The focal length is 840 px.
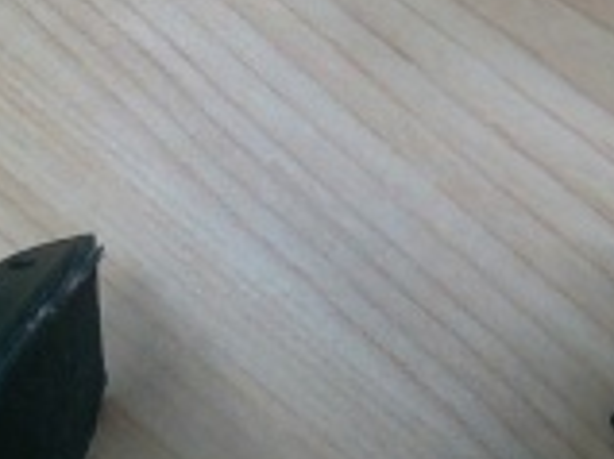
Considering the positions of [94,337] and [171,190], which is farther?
[171,190]

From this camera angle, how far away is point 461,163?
126mm

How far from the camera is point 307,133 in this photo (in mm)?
128

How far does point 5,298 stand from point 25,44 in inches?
2.83

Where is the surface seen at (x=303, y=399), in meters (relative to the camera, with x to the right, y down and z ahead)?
(-0.001, 0.022, 0.106)

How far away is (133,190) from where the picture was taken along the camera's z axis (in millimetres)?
122

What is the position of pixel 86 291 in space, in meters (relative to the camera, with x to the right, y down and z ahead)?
(-0.023, 0.007, 0.088)

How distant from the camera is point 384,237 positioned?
119mm

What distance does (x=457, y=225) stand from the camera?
121 mm

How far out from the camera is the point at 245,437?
10.3 centimetres

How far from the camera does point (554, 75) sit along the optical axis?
0.135m

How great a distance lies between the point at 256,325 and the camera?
112 millimetres

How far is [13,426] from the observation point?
0.222ft

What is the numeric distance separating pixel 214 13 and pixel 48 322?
79 millimetres

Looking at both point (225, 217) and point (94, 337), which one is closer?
point (94, 337)

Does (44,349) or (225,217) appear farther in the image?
(225,217)

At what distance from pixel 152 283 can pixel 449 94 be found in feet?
0.180

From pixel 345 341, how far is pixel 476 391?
0.059 feet

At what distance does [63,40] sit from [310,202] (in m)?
0.051

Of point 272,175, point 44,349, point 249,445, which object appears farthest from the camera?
point 272,175

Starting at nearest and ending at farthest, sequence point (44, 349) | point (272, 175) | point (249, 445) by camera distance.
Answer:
1. point (44, 349)
2. point (249, 445)
3. point (272, 175)

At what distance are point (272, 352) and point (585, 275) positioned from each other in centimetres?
4.5

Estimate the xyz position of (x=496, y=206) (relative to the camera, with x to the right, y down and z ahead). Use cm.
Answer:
(2.7, -0.3, 12.2)
